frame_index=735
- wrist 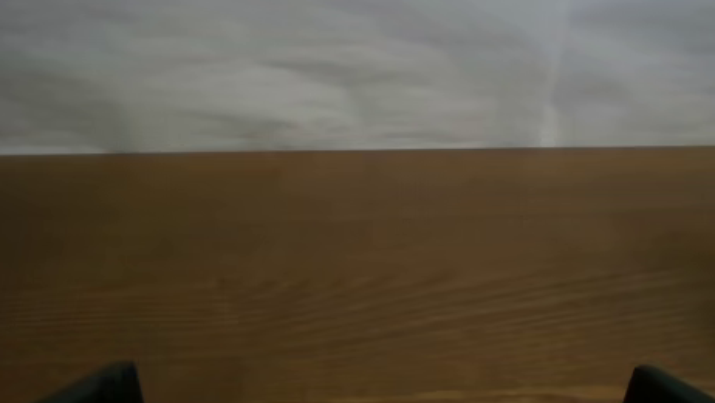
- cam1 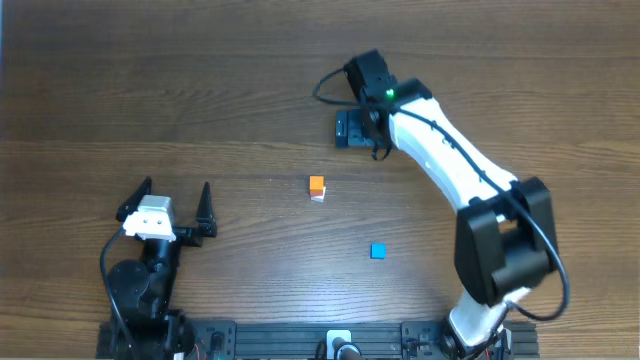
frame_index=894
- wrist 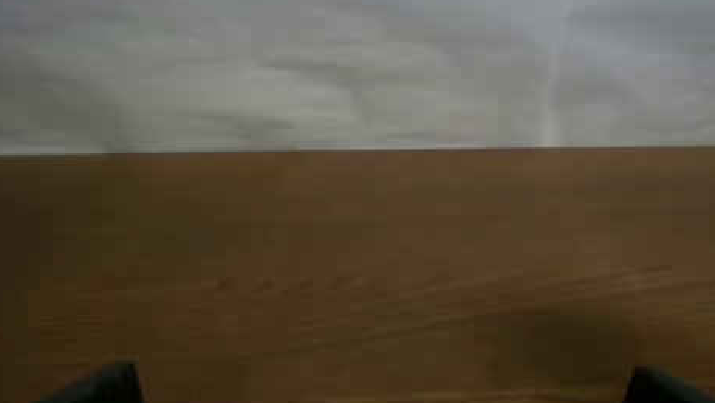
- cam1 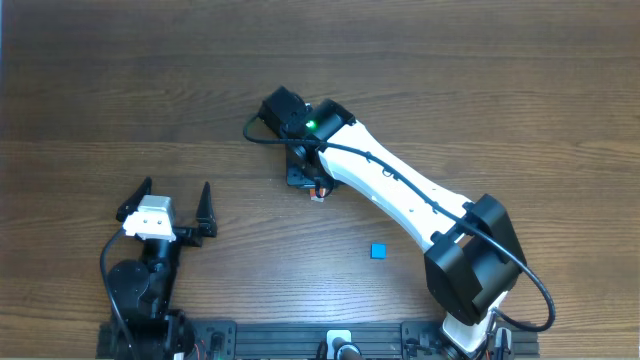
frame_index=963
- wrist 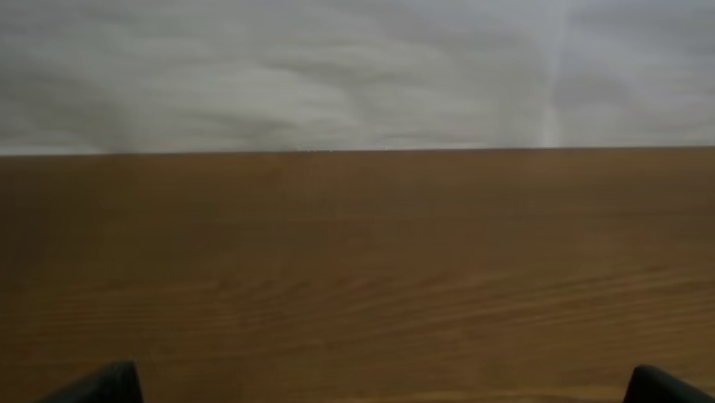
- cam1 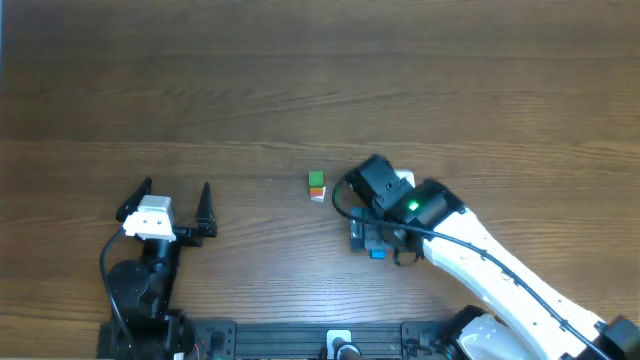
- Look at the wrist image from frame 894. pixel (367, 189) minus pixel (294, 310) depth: 6.9 inches
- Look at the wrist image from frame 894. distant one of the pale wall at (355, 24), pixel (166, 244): The pale wall at (355, 24)
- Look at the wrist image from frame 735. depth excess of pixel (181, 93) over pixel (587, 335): 10.5 inches
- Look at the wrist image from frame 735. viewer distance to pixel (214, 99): 24.5 inches
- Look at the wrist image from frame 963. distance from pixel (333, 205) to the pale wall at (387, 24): 8.9 inches
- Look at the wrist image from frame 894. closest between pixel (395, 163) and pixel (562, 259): Pixel (562, 259)
